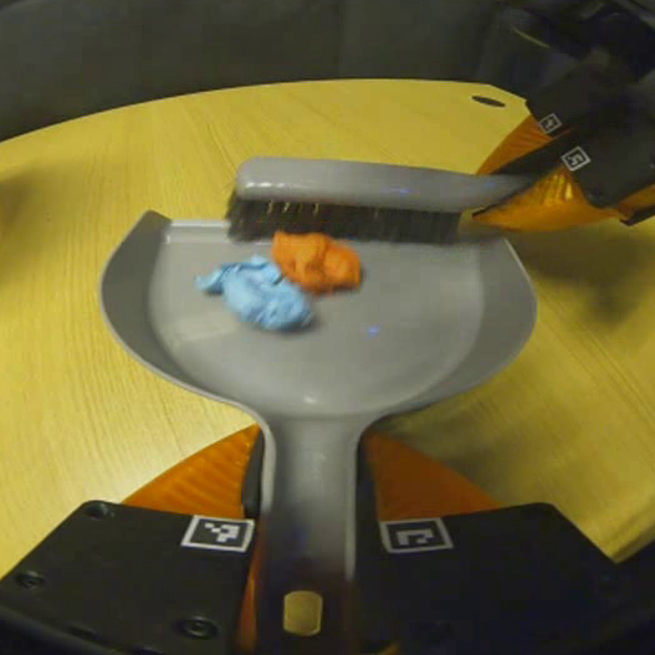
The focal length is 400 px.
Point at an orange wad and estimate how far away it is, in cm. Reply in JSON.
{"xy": [316, 261], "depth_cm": 19.6}
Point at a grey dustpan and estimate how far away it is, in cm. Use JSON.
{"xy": [321, 323], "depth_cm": 19.5}
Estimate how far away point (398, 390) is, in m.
0.168
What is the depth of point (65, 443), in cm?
15.4
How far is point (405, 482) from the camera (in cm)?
10.1
